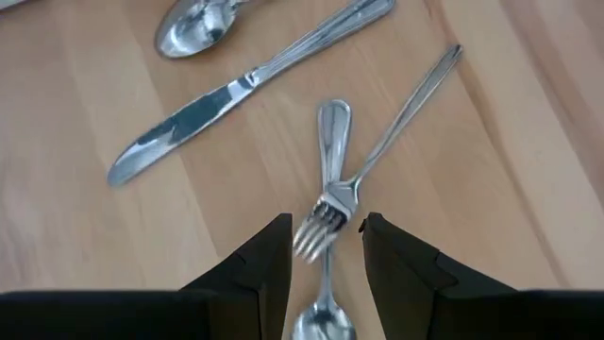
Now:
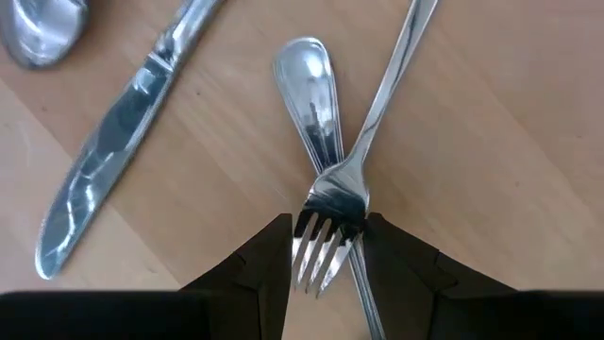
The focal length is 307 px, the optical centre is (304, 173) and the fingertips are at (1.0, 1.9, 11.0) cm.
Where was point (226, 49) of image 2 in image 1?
[288, 86]
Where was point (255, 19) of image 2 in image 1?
[311, 77]
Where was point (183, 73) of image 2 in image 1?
[258, 91]
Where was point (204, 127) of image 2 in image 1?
[258, 126]
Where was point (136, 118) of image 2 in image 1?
[218, 107]
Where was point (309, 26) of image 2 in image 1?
[339, 93]
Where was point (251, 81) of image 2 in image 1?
[297, 110]
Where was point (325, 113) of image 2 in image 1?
[338, 148]
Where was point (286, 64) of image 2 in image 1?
[322, 109]
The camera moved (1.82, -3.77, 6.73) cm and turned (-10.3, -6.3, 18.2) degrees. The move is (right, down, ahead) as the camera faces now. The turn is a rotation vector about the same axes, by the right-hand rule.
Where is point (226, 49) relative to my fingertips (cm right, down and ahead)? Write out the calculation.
In image 1: (288, 86)
Lens distortion: small
Without the rotation = (288, 86) rotated by (10.3, 6.3, -18.2) degrees = (284, 29)
Parallax in x = 284 - 226 = 58 px
Pixels from centre = 284 - 304 = -20 px
Depth = (focal length * move right - pixels from centre * move ahead) / parallax = (307 * 1.82 - (-20) * 6.73) / 58 = (558.74 - (-134.6)) / 58 = 693.34 / 58 = 12.0 cm
Right of the camera = (x - centre x) * depth / focal length = (226 - 304) * 12.0 / 307 = -3.0 cm
Down from the camera = (y - centre y) * depth / focal length = (49 - 173) * 12.0 / 307 = -4.8 cm
Offset = (right, down, depth) - fingertips = (-3.0, -4.8, 12.0) - (1.0, 1.9, 11.0) = (-4.0, -6.7, 1.0) cm
Between the fingers? no
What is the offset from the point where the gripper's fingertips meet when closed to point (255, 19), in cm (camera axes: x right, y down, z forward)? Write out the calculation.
In image 1: (311, 77)
Lens distortion: small
Without the rotation = (311, 77) rotated by (10.3, 6.3, -18.2) degrees = (304, 10)
Parallax in x = 304 - 255 = 49 px
Pixels from centre = 304 - 304 = 0 px
Depth = (focal length * move right - pixels from centre * move ahead) / parallax = (307 * 1.82 - 0 * 6.73) / 49 = (558.74 - 0) / 49 = 558.74 / 49 = 11.4 cm
Right of the camera = (x - centre x) * depth / focal length = (255 - 304) * 11.4 / 307 = -1.8 cm
Down from the camera = (y - centre y) * depth / focal length = (19 - 173) * 11.4 / 307 = -5.7 cm
Offset = (right, down, depth) - fingertips = (-1.8, -5.7, 11.4) - (1.0, 1.9, 11.0) = (-2.8, -7.6, 0.4) cm
Between the fingers? no
